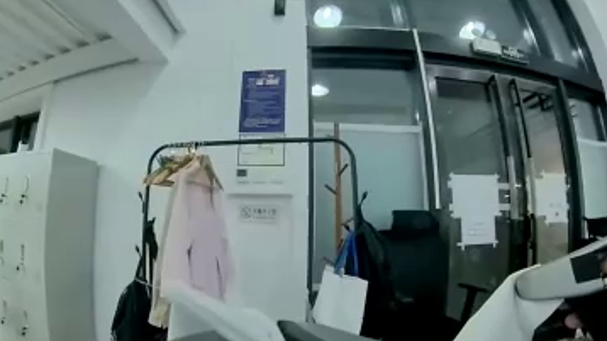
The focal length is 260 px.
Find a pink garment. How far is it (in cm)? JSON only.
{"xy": [195, 255], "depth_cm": 103.4}
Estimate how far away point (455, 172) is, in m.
1.770
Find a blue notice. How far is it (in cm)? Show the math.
Position in the image: (263, 107)
Endpoints: (241, 101), (285, 101)
Apparent size = 285 − 241 = 44 px
Physical size ≈ 29.0 cm
Depth = focal length × physical size / apparent size = 260 × 29.0 / 44 = 171.4 cm
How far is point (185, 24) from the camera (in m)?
1.746
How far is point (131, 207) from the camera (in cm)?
165.3
